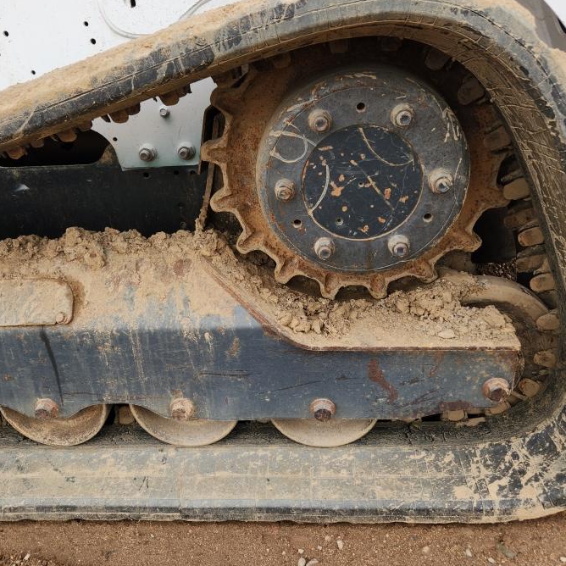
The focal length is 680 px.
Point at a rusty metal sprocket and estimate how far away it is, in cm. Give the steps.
Location: (257, 118)
Edge pixels: (202, 149), (499, 188)
Apparent span = sqrt((499 - 202)**2 + (188 - 149)**2) = 300 px
True span ~ 45.7 cm
Depth = focal length * true span / apparent span = 680 * 45.7 / 300 = 103.6 cm
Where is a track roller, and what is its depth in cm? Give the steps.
Location: (59, 425)
Edge pixels: (11, 426), (106, 421)
Apparent span = sqrt((106 - 11)**2 + (426 - 421)**2) = 95 px
True span ~ 18.0 cm
Depth = focal length * true span / apparent span = 680 * 18.0 / 95 = 128.8 cm
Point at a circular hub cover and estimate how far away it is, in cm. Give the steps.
Location: (363, 170)
Edge pixels: (263, 210), (460, 129)
Apparent span = sqrt((460 - 263)**2 + (210 - 129)**2) = 213 px
True span ~ 30.8 cm
Depth = focal length * true span / apparent span = 680 * 30.8 / 213 = 98.3 cm
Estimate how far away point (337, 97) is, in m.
0.96
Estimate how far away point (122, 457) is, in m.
1.27
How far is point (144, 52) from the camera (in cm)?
85.0
